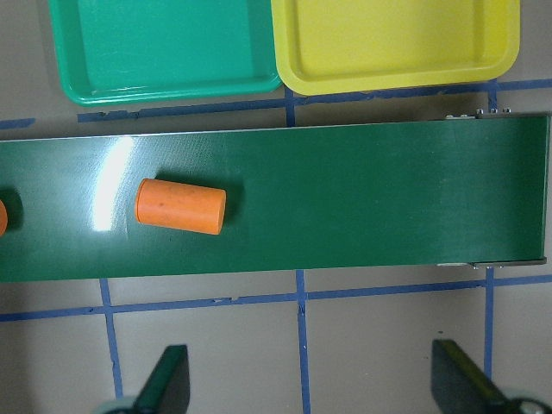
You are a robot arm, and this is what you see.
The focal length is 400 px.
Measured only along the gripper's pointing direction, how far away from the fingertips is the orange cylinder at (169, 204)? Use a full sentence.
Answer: Ignoring sideways offset, the orange cylinder at (169, 204) is ahead of the fingertips along the tool axis by 23.4 cm.
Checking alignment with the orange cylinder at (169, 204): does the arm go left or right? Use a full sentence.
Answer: The lateral correction needed for the orange cylinder at (169, 204) is to the left.
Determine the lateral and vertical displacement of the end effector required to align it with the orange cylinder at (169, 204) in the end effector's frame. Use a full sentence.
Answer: The gripper should go 11.8 cm to the left and 3.4 cm up.
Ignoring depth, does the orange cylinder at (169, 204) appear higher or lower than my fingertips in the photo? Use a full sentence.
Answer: In the photo, the orange cylinder at (169, 204) appears higher than the fingertips.
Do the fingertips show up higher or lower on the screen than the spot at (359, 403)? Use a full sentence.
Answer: The fingertips are higher in the picture.
